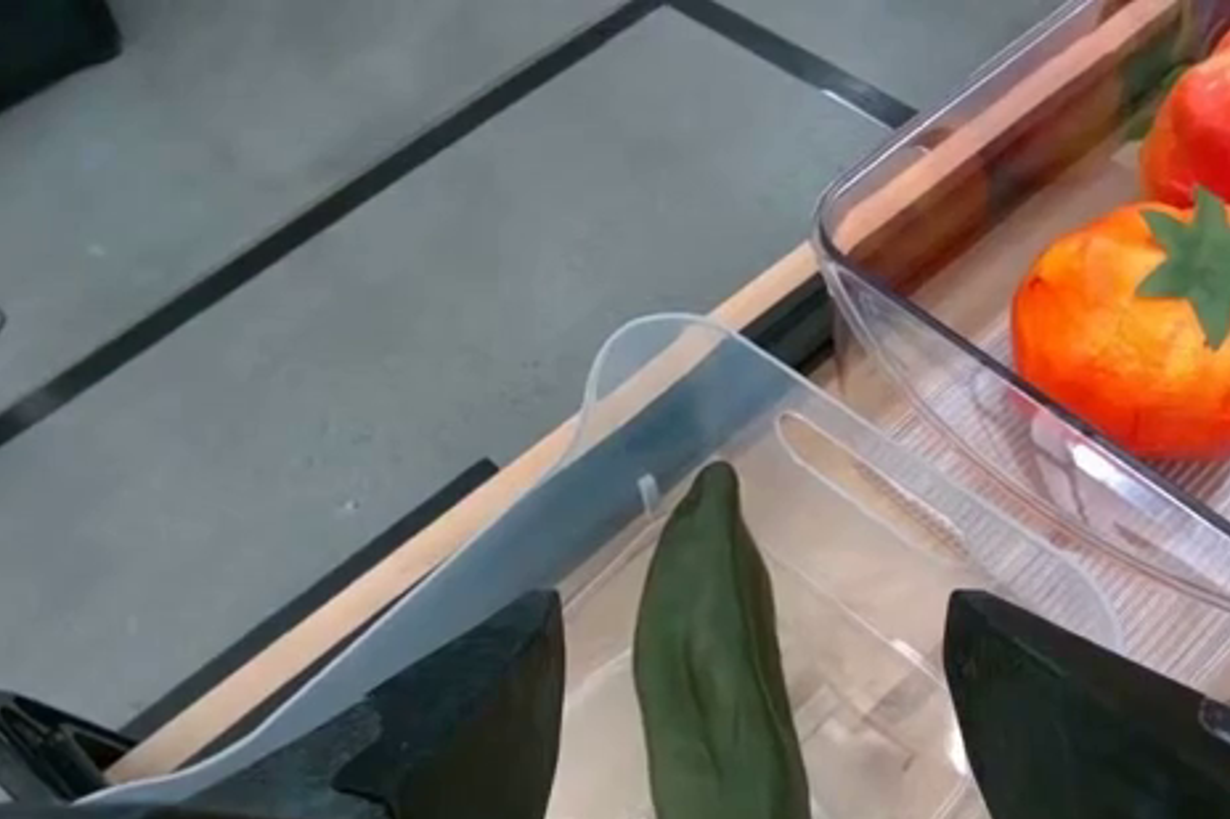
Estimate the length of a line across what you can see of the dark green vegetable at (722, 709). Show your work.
True size ≈ 3.8 cm
Edges: (641, 721), (788, 701)
Size in the image = √((788 − 641)² + (721 − 701)²) = 148 px
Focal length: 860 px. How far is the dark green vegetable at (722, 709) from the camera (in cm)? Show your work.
Distance = focal length × true size / size in the image = 860 × 3.8 / 148 = 22.1 cm
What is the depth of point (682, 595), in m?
0.232
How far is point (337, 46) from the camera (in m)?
1.910
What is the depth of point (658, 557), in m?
0.242
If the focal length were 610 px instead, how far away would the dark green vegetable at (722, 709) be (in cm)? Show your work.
Distance = focal length × true size / size in the image = 610 × 3.8 / 148 = 15.7 cm
